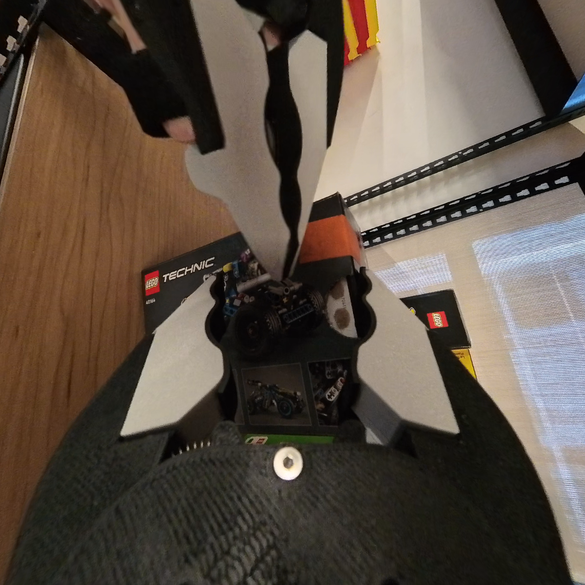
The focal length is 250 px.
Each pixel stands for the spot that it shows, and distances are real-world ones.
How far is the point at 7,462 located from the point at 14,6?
41.2cm

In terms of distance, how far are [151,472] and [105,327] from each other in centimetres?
18.8

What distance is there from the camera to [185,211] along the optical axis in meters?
0.296

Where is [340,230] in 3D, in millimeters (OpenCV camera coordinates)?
(29, -37, 145)

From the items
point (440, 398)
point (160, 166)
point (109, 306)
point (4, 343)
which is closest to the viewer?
point (440, 398)

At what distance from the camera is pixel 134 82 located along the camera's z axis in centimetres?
8.9

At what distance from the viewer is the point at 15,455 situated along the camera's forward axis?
0.139m

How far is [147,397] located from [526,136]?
0.791 metres

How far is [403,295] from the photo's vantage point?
1.979 feet

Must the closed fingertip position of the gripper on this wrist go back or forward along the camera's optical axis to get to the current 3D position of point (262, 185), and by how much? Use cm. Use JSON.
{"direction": "back", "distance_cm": 5.8}

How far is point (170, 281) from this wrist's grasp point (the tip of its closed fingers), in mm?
114

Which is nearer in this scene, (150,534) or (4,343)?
(150,534)

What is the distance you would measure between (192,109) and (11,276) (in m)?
0.171

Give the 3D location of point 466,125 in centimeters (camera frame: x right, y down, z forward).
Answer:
(42.3, -40.5, 59.5)

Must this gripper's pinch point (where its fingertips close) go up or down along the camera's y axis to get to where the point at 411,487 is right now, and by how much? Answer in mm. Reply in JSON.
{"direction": "down", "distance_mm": 50}

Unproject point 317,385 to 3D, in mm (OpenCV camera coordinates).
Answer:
(15, 55, 144)

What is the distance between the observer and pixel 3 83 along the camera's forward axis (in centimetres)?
20.3

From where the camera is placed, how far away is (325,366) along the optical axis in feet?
0.467

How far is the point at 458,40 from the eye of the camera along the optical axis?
642 mm

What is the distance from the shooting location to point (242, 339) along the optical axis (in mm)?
168

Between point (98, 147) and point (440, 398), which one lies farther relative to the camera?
point (98, 147)

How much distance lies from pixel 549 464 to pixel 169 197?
773 mm

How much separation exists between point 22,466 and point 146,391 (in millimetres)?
152

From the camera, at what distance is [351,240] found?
0.150 meters

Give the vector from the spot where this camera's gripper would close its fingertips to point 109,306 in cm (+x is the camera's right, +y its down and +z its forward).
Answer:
(-14.7, 2.5, 4.6)

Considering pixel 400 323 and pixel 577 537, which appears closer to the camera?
pixel 400 323

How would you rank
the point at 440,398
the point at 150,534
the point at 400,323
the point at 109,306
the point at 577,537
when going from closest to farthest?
the point at 150,534
the point at 440,398
the point at 400,323
the point at 109,306
the point at 577,537
